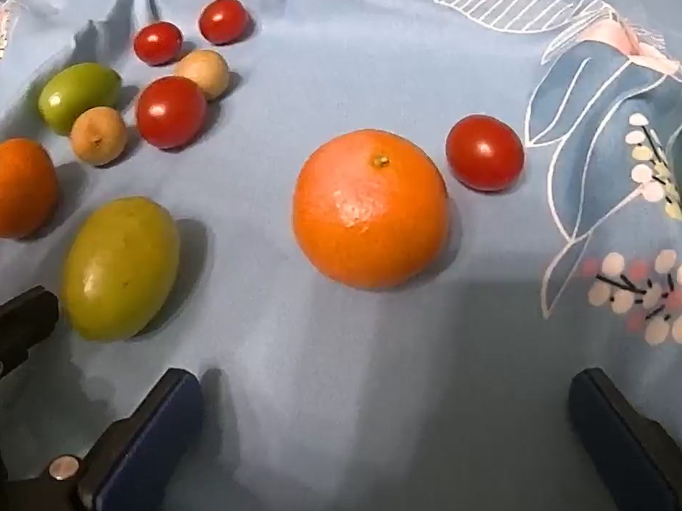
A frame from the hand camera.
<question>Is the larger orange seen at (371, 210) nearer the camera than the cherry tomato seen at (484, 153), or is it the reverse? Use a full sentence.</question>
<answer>Between the larger orange seen at (371, 210) and the cherry tomato seen at (484, 153), the one that comes first in depth is the larger orange.</answer>
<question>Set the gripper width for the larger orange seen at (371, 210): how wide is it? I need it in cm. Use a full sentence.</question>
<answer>Side to side, the width of the larger orange seen at (371, 210) is about 4.3 cm.</answer>
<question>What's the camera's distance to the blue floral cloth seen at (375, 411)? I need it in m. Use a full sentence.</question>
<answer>From the viewpoint of this photo, the blue floral cloth seen at (375, 411) is 0.113 m away.</answer>
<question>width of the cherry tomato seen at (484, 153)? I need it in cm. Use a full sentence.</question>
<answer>For the cherry tomato seen at (484, 153), the width is 2.7 cm.</answer>
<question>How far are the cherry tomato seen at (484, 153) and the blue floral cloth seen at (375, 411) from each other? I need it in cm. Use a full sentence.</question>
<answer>The distance separating the cherry tomato seen at (484, 153) and the blue floral cloth seen at (375, 411) is roughly 9.1 cm.</answer>
